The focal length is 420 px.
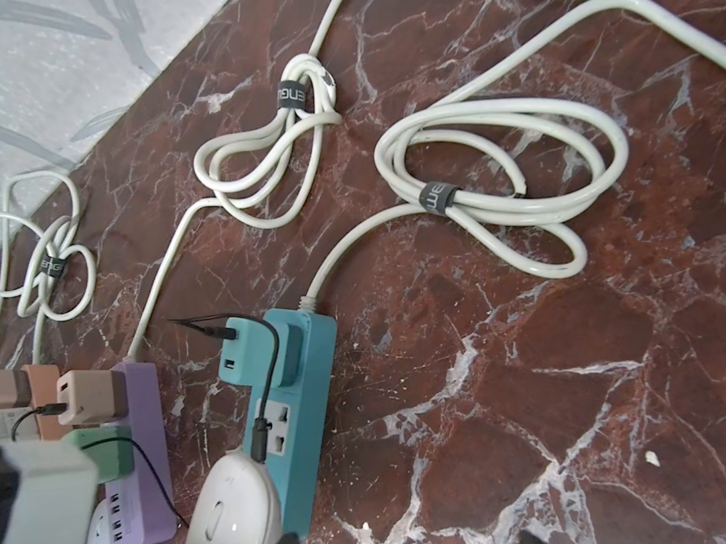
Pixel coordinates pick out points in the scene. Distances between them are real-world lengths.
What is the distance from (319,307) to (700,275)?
0.255 metres

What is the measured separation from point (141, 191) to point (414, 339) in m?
0.396

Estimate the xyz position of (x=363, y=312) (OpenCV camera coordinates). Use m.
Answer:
(0.002, 0.030, 0.320)

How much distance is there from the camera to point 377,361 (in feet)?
0.997

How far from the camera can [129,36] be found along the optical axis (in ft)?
1.817

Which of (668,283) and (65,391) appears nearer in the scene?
(668,283)

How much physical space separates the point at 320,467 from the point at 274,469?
0.035 metres

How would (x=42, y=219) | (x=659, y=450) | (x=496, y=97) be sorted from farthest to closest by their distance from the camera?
(x=42, y=219), (x=496, y=97), (x=659, y=450)

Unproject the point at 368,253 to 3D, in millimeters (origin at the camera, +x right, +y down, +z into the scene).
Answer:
(6, -12, 329)

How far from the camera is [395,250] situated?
316 millimetres

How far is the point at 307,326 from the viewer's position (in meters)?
0.306

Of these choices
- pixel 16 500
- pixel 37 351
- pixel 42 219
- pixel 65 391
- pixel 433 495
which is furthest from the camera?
pixel 42 219

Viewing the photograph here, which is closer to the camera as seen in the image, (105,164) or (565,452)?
(565,452)

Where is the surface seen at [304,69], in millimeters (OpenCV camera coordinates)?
(-46, -157, 379)

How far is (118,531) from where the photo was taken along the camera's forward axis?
37.9 centimetres

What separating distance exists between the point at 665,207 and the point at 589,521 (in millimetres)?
168

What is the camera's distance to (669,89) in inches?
9.24

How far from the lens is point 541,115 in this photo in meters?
0.270

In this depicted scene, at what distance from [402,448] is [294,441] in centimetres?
7.5

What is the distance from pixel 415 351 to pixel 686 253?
6.67 inches

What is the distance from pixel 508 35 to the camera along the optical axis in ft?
0.986

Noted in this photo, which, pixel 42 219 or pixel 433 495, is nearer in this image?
pixel 433 495

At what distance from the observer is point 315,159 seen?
14.65 inches
